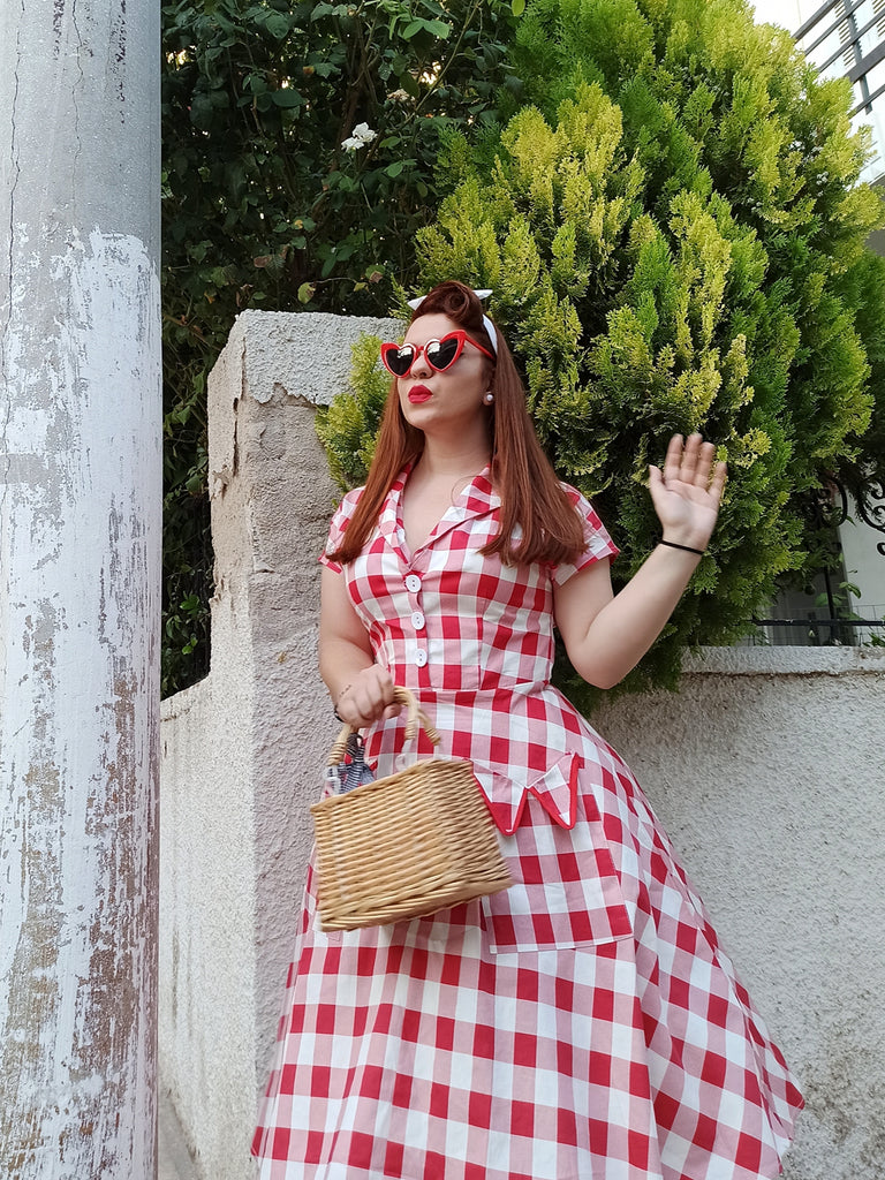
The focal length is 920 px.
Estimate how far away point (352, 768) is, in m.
1.670
